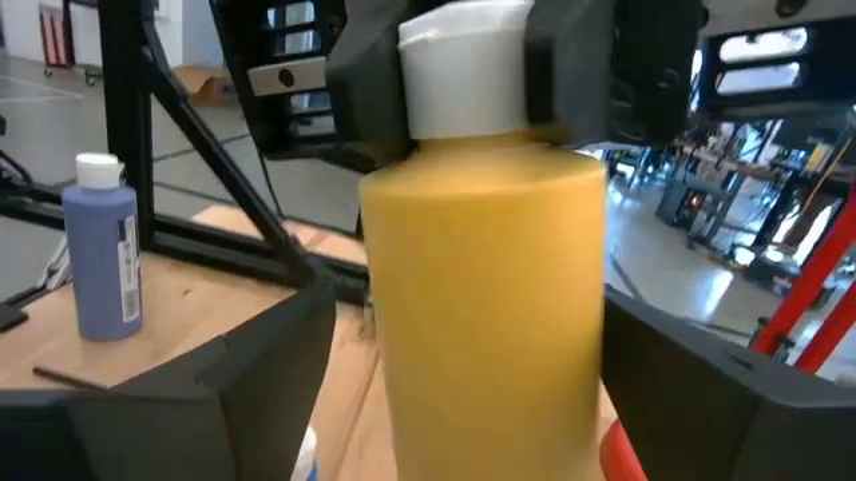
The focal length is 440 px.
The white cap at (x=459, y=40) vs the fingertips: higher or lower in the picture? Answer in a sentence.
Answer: The white cap at (x=459, y=40) is higher in the picture.
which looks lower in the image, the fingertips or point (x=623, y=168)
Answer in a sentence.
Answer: In the image, the fingertips appear lower than point (x=623, y=168).
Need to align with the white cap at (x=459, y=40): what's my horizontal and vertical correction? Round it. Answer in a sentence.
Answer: The planar move that aligns the end effector with the white cap at (x=459, y=40) is 0 cm to the left and 6 cm up.
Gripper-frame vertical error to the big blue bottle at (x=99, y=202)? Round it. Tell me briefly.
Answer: Shift 3 cm down.
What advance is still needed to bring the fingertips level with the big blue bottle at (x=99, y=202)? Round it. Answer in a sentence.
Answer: Moving straight along its axis, the tool tip reaches the level of the big blue bottle at (x=99, y=202) after 23 cm.
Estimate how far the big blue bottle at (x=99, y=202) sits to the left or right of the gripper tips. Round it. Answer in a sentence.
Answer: Seen from the wrist camera, the big blue bottle at (x=99, y=202) is offset from the fingertips by 27 cm to the left.
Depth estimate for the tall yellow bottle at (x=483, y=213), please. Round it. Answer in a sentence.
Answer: The tall yellow bottle at (x=483, y=213) has a depth from the camera of 7 cm.
